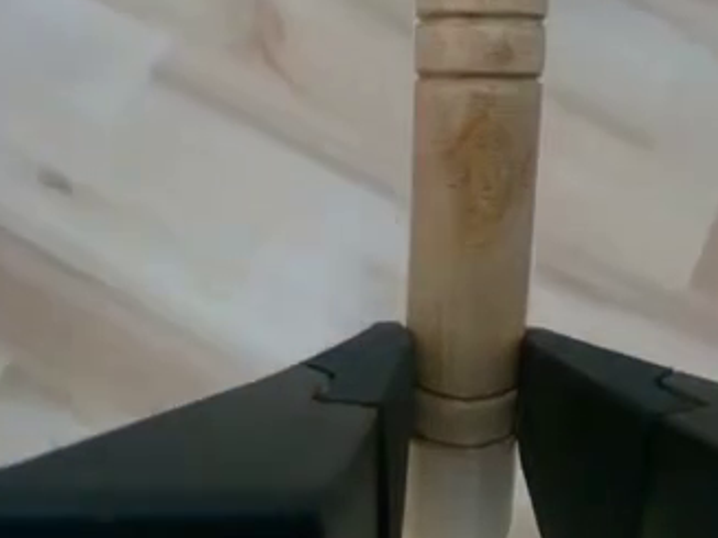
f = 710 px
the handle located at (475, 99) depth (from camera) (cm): 8.7
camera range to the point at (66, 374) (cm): 23.8
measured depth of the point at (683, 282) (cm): 24.7
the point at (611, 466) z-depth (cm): 7.1
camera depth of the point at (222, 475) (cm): 4.6
